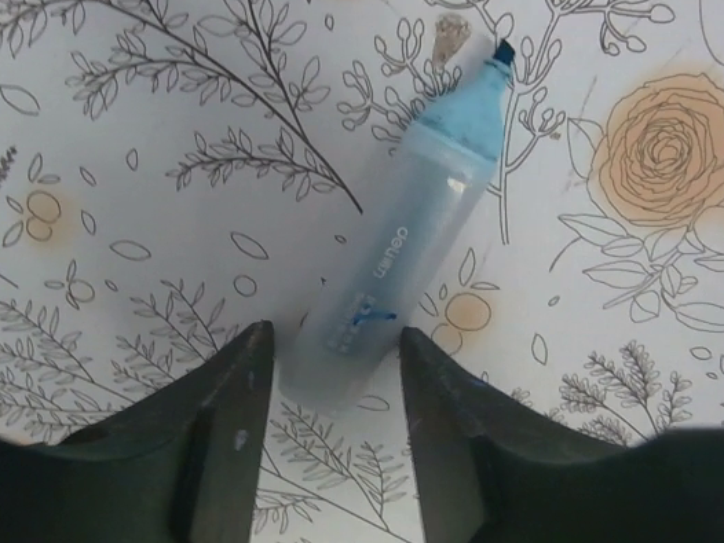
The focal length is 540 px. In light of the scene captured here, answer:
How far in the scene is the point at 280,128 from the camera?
0.135m

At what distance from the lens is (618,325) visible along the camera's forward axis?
15.5cm

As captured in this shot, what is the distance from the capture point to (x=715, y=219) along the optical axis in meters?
0.146

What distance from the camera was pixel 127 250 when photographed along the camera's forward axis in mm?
143

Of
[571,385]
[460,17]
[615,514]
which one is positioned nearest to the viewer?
[615,514]

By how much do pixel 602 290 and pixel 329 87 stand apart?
0.092 m

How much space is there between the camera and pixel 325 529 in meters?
0.172

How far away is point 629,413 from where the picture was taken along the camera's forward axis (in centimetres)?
16.3

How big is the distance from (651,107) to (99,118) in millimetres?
139

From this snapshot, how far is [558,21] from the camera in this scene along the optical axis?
5.13 inches

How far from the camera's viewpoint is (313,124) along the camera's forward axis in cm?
13.5

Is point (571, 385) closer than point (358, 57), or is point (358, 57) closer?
point (358, 57)

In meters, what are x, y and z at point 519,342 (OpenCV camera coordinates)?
(0.045, 0.020, 0.155)

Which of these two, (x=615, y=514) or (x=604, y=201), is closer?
(x=615, y=514)

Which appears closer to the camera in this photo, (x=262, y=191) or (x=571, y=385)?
(x=262, y=191)

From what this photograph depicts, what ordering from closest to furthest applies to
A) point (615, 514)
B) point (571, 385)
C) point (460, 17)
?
1. point (615, 514)
2. point (460, 17)
3. point (571, 385)

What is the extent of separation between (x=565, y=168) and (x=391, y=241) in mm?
49

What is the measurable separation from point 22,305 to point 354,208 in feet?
0.317

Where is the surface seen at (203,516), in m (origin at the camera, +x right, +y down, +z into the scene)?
(-0.020, 0.031, 0.067)

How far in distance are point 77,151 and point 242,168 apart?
4.3 cm

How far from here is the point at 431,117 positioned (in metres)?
0.130

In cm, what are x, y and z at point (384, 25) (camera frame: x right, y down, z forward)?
(0.5, -5.9, 12.9)

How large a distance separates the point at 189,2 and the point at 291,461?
0.129 metres
